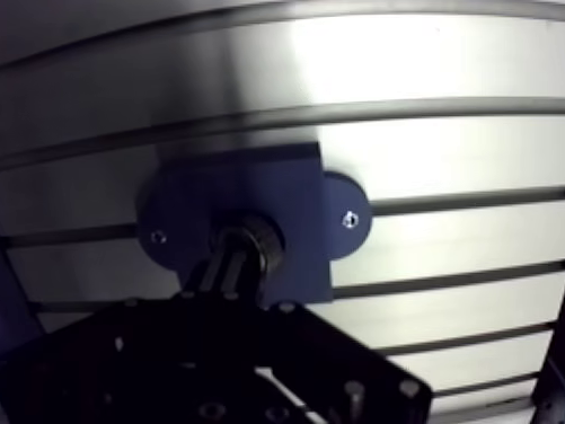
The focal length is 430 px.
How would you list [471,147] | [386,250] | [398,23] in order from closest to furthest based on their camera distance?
1. [398,23]
2. [471,147]
3. [386,250]

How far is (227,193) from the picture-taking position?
0.614 feet

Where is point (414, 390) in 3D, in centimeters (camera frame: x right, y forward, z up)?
(3.0, 9.1, -4.1)

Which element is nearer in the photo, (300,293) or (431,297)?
(300,293)

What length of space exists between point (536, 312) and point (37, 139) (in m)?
0.32

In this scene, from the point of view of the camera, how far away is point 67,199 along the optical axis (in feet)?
0.71

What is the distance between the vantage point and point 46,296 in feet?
0.81

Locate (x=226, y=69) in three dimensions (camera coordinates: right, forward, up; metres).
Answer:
(-0.026, 0.187, 0.064)

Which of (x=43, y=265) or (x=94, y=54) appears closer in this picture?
(x=94, y=54)

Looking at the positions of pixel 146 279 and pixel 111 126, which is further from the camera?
pixel 146 279

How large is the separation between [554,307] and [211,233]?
0.22m

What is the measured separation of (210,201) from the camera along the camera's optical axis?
189 mm

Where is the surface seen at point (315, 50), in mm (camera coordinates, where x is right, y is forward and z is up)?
(14, 183, 72)

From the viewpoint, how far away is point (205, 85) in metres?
0.19

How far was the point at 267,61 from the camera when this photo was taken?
18.5 centimetres

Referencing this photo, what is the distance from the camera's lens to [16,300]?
237 mm

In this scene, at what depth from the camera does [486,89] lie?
18.5 cm

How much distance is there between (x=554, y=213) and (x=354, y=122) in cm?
12.8

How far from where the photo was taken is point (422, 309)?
0.24 meters

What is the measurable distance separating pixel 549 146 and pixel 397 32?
102 mm

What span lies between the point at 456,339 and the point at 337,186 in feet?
0.46

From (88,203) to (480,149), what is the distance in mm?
207

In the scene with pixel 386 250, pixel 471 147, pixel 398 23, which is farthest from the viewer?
pixel 386 250
